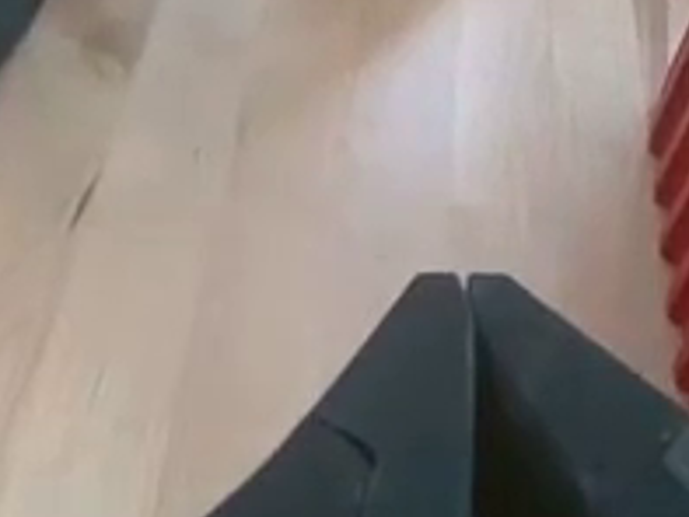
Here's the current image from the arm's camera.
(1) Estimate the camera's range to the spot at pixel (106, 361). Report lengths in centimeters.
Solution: 40.0
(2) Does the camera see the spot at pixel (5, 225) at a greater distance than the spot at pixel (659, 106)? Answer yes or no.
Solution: no
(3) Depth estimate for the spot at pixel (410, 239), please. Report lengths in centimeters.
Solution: 46.2
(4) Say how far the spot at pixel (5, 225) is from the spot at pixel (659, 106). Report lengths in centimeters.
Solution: 28.9
